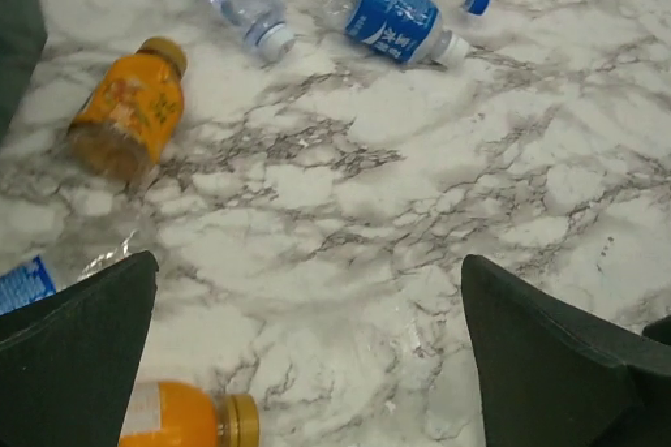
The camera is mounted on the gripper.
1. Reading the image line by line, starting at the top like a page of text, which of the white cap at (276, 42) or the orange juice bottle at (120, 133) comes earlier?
the white cap
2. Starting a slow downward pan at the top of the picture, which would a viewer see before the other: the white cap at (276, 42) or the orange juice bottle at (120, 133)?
the white cap
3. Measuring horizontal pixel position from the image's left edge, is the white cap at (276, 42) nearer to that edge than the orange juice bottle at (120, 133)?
no
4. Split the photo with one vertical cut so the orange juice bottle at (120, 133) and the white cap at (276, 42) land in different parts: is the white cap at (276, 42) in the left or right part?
right
